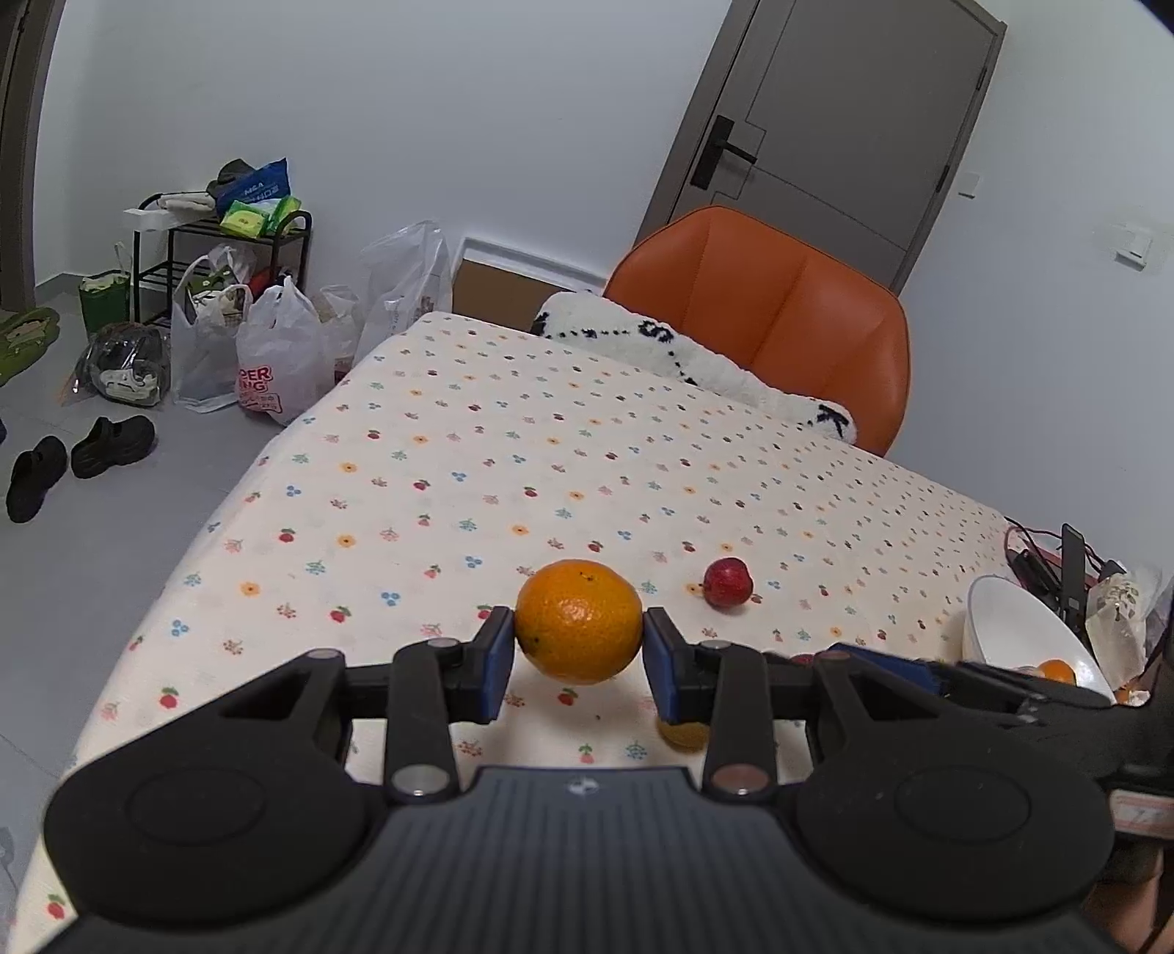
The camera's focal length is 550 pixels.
Query: What would you say the width of the small red apple at pixel (727, 584) is?
Result: 2.3 centimetres
Query: How far away does the orange at pixel (577, 614) sit from the point where this was shot?
Result: 14.3 centimetres
Query: What is the depth value of the small red apple at pixel (727, 584)?
Result: 24.6 centimetres
